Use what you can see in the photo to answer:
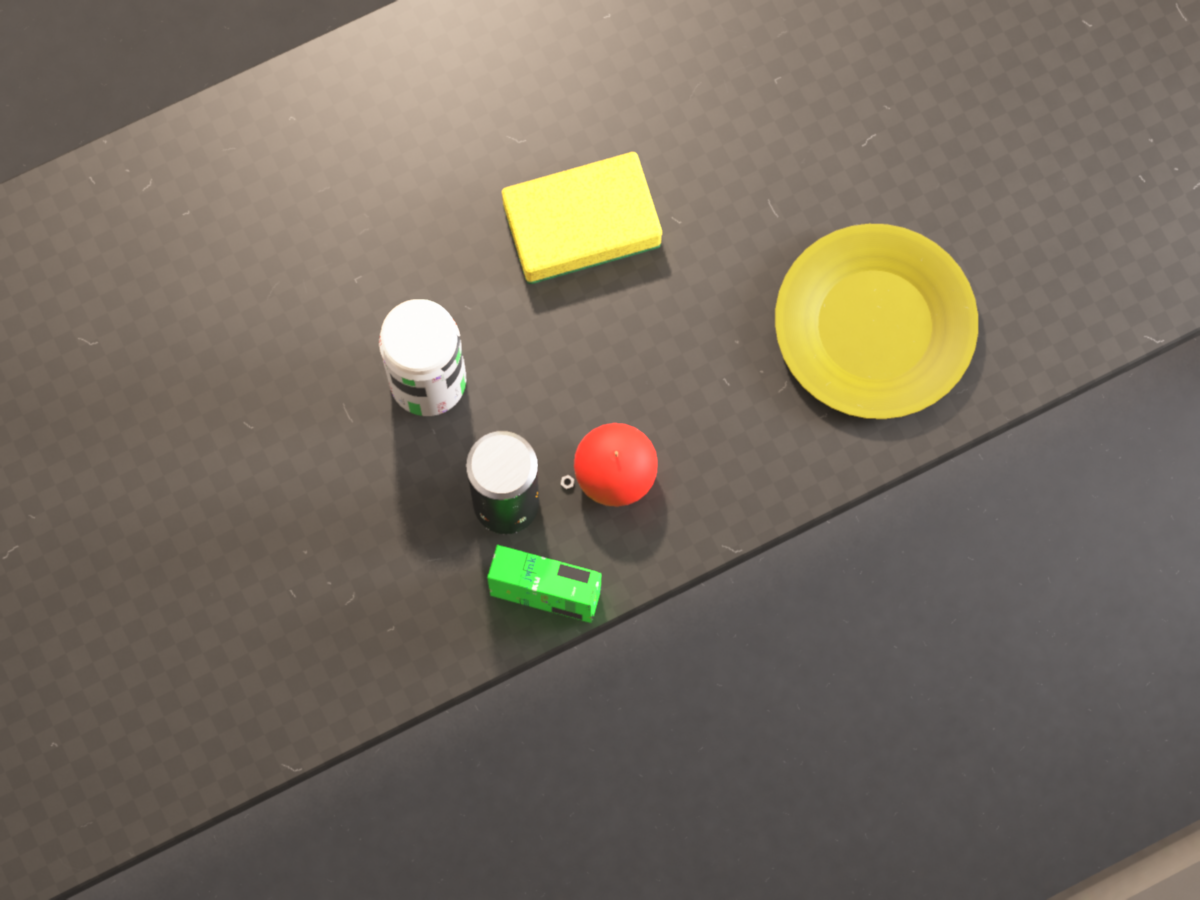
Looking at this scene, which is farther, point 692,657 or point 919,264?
point 692,657

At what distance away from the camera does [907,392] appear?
212.4 centimetres

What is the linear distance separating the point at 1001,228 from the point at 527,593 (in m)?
0.504

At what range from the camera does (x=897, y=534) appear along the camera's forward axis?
10.071 ft

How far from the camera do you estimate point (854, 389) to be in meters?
2.126

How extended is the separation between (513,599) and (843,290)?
372 millimetres

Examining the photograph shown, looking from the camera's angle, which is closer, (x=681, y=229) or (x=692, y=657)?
(x=681, y=229)

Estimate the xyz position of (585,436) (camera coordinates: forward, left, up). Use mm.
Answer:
(2087, 12, 11)

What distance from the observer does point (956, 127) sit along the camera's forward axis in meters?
2.191

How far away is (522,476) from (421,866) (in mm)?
1101

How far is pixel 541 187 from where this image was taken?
2138 millimetres

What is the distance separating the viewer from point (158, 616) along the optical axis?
6.847 feet

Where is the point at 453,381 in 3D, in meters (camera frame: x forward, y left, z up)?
(2.064, 0.115, 0.054)

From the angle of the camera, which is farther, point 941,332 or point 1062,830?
point 1062,830

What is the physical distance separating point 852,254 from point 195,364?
21.39 inches

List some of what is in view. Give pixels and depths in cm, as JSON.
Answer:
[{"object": "plate", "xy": [876, 321], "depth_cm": 214.6}, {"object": "sponge", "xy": [581, 218], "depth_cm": 213.2}]

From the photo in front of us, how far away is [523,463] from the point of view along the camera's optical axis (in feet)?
6.501

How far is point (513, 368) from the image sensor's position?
2.138 m
